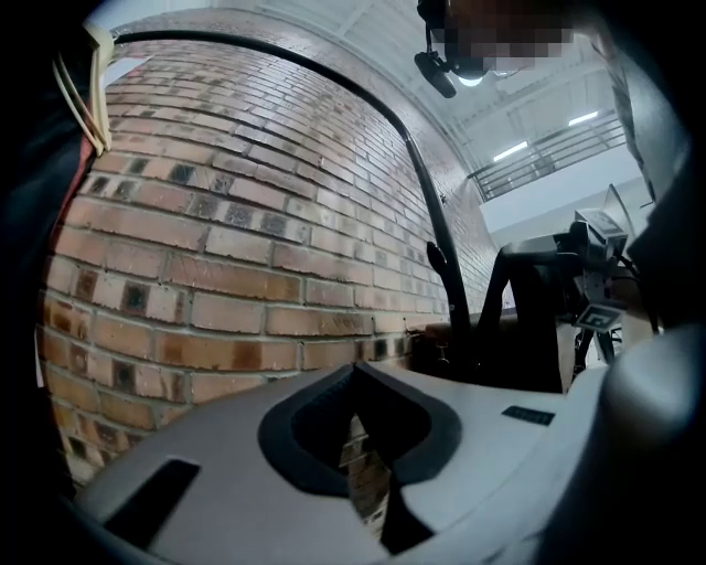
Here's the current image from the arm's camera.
**Question:** Give a pixel on a brick wall, and its distance along the optical axis in centimeters.
**Answer:** 220,255, 24 cm

